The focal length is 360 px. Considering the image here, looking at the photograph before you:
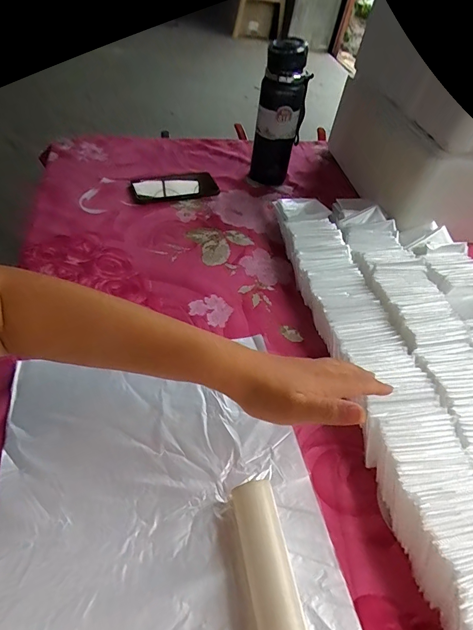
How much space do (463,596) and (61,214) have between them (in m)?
0.709

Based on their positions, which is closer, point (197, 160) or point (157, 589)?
point (157, 589)

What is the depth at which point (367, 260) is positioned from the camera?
1.801ft

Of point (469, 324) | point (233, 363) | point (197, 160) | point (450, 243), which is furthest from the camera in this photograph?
point (197, 160)

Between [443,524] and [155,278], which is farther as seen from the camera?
[155,278]

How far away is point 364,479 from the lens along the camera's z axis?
0.395 meters

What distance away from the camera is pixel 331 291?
0.520 metres

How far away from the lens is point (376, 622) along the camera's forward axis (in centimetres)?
31.3

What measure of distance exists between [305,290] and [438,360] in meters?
0.201

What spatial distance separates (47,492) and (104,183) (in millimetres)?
508

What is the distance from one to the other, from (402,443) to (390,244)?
33.5cm

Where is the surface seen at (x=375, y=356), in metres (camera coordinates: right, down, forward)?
(0.174, 0.051, 0.451)

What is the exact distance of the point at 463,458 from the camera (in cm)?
37.4

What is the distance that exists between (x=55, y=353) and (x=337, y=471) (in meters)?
0.313

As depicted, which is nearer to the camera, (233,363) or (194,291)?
(233,363)

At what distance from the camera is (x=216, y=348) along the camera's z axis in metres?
0.287

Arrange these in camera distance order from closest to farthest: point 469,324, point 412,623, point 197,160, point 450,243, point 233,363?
point 233,363
point 412,623
point 469,324
point 450,243
point 197,160

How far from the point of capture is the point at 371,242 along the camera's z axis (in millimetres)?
585

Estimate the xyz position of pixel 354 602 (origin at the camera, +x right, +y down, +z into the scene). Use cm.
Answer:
(10.5, 25.5, 32.1)

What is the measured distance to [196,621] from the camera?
11.88 inches

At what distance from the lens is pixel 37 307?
278mm

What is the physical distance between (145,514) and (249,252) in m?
0.406

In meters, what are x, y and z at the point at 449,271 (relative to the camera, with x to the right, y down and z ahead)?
(0.321, -0.066, 0.543)
